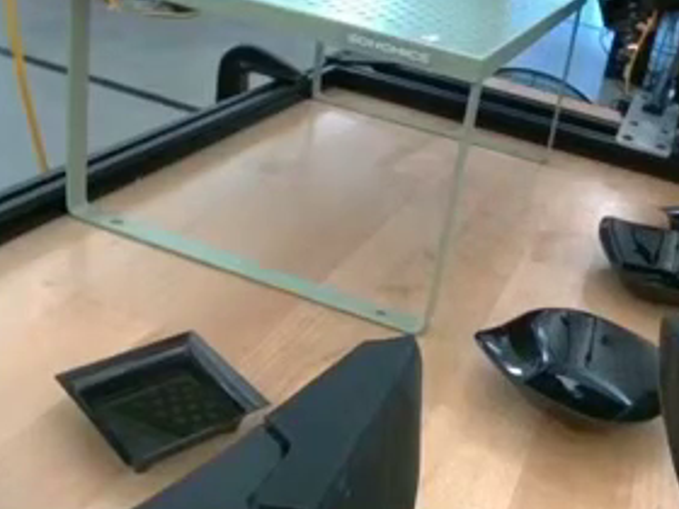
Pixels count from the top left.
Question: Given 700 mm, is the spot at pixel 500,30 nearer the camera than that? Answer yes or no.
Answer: yes

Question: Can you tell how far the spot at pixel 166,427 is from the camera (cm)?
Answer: It's about 33.1 cm away.

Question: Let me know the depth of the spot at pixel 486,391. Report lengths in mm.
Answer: Estimated at 382 mm.

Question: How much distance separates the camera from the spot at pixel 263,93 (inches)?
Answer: That's 27.2 in.

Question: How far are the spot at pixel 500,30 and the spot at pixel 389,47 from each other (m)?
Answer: About 0.081 m.

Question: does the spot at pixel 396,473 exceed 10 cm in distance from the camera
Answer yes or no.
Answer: no

